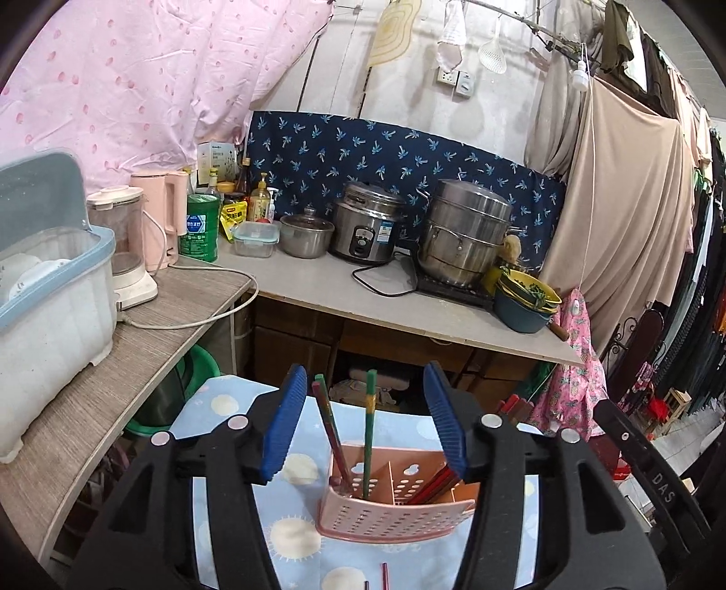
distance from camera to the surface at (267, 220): 39.1 inches
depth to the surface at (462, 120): 40.7 inches
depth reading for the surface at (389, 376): 46.7 inches
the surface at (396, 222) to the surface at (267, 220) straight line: 18.9 inches
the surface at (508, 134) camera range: 40.7 inches
